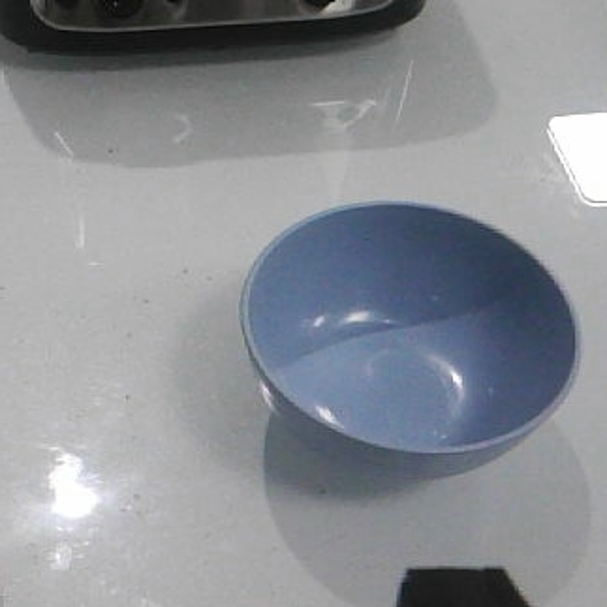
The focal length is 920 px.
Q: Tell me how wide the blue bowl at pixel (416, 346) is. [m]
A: 0.13
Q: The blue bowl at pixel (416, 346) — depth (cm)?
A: 43
